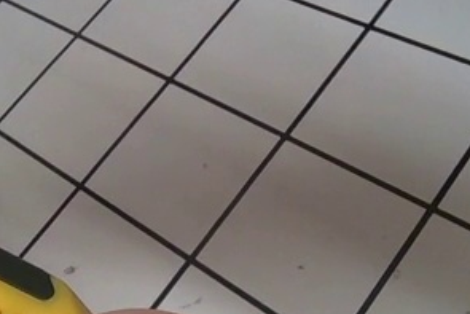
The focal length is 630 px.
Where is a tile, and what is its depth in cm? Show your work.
Position in the image: (308, 243)
Edges: (264, 303), (351, 173)
Span in the image = √((351 − 264)² + (303 − 173)²) = 156 px
True span ≈ 9.4 cm
Distance = focal length × true span / span in the image = 630 × 9.4 / 156 = 38.0 cm
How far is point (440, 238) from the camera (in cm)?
34.4
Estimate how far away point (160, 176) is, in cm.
41.6
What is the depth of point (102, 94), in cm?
46.4
